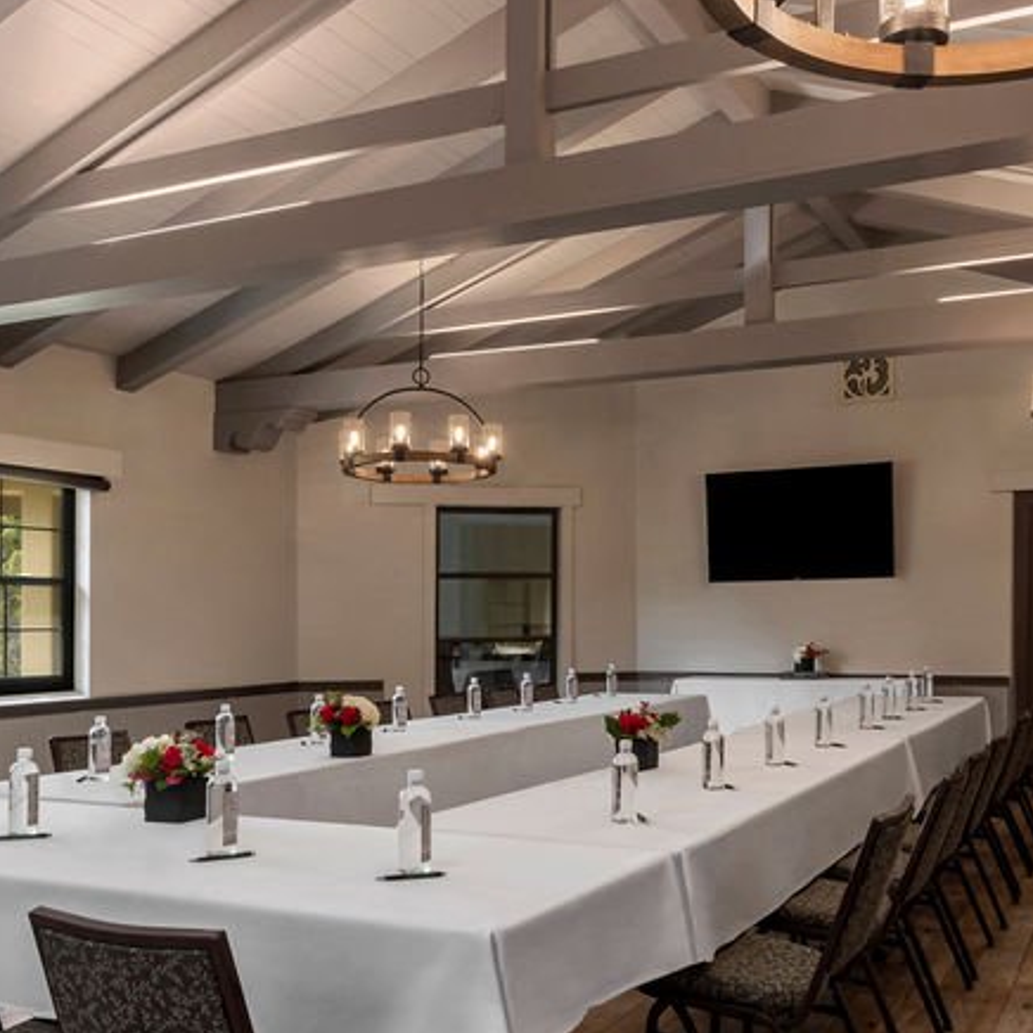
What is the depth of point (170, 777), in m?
3.387
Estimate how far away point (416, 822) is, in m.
2.740
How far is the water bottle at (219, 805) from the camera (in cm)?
296.8
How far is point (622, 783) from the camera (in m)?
3.518
